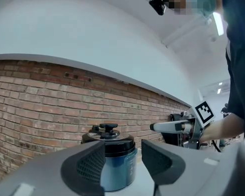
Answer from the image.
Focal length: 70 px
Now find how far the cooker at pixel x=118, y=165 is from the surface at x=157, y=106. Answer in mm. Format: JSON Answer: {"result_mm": 964}
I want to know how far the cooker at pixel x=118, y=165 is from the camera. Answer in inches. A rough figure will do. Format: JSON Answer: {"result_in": 8}
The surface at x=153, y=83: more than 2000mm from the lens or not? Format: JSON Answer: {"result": false}
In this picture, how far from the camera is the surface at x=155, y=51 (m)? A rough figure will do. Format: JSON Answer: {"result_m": 1.09}
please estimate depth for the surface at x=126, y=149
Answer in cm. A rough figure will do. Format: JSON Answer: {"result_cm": 24}
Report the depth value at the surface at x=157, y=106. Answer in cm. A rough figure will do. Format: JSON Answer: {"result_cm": 100}
